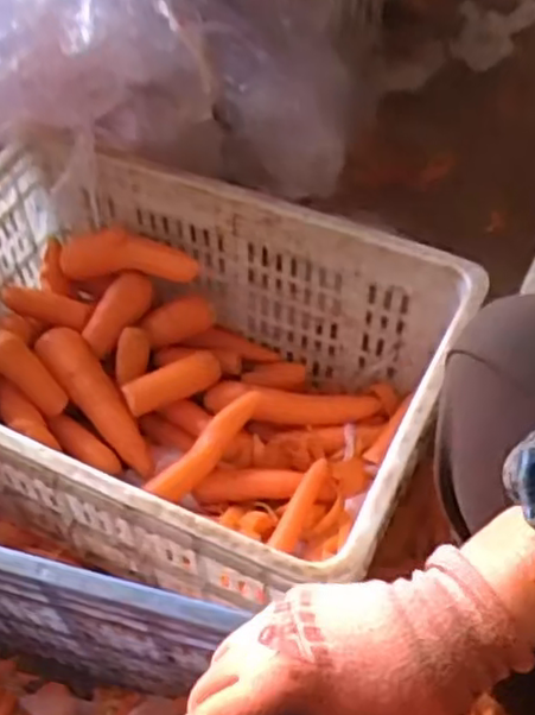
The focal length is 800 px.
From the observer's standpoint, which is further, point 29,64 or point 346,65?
point 346,65

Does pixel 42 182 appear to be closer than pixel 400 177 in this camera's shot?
Yes

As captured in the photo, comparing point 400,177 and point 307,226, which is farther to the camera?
point 400,177

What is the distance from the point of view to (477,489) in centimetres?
43.7

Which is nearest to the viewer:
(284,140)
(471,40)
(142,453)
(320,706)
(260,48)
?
(320,706)

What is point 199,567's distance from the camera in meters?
0.67

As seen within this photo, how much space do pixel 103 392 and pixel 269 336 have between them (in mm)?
219

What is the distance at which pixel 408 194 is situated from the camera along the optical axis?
130.8cm

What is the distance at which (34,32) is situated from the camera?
762 mm

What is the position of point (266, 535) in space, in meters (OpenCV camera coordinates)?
(-0.001, 0.187, 0.829)

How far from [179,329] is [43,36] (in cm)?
34.1

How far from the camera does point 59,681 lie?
2.474 feet

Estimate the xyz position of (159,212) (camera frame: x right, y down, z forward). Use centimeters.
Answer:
(-12.3, -16.2, 91.7)

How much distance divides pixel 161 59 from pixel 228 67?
18.9 centimetres

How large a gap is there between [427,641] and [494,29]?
1.57 metres

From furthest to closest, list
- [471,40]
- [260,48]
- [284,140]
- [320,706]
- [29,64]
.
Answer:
[471,40] → [284,140] → [260,48] → [29,64] → [320,706]

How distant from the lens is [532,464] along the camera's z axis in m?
0.35

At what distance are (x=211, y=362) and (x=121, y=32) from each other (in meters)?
0.35

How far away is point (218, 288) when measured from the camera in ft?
3.12

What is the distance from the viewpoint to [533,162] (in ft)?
4.62

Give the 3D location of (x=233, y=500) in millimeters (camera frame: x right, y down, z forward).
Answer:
(-38, 159, 875)

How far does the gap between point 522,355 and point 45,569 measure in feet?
1.14

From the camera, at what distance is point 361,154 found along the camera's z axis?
125.8 centimetres
